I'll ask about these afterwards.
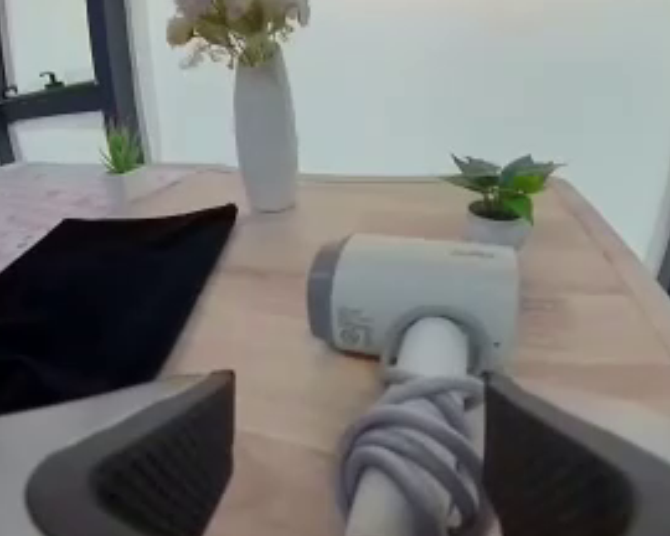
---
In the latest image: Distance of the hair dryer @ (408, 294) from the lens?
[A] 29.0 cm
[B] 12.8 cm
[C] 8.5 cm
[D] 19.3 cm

[D]

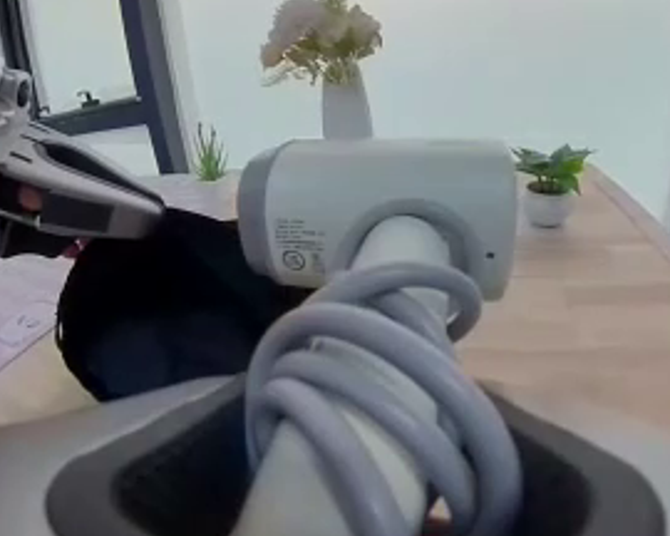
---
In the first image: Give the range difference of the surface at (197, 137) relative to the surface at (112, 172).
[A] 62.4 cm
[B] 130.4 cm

[A]

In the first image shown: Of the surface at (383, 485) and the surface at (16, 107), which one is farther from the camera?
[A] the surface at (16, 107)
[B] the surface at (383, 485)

[A]

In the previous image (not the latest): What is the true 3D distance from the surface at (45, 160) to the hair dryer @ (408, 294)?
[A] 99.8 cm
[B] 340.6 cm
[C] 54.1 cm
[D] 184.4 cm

[D]

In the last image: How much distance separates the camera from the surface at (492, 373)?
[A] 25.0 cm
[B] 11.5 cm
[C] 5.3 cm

[A]

